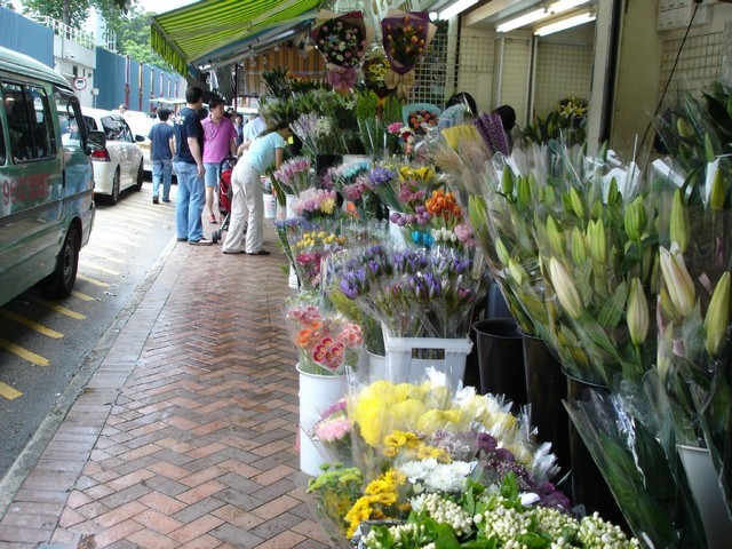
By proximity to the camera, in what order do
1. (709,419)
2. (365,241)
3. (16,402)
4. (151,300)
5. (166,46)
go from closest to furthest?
1. (709,419)
2. (365,241)
3. (16,402)
4. (151,300)
5. (166,46)

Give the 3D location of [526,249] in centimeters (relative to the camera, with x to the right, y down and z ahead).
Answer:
(51, -8, 250)

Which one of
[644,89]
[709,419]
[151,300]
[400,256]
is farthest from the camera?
[151,300]

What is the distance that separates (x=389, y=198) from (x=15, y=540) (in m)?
2.87

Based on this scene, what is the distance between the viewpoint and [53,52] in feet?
102

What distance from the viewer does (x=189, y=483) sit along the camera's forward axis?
4.05m

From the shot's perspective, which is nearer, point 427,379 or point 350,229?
point 427,379

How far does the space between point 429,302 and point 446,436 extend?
1.21m

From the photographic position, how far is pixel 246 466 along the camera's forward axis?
14.0 ft

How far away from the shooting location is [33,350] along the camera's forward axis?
6.57m

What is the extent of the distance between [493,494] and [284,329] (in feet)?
17.2

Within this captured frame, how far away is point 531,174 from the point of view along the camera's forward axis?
2.66m

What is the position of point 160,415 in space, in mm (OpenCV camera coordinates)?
(-1302, 896, 4957)

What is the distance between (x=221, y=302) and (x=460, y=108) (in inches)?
133

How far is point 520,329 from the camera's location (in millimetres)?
2732

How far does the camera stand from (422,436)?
2150mm

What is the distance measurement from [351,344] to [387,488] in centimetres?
174

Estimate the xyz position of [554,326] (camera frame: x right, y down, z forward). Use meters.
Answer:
(0.55, 0.15, 2.28)

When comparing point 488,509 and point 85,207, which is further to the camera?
point 85,207

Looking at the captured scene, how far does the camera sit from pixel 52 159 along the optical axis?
23.6ft

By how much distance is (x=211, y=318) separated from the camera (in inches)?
289

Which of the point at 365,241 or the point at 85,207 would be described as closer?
the point at 365,241

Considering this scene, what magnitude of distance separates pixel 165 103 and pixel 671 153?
4147 centimetres
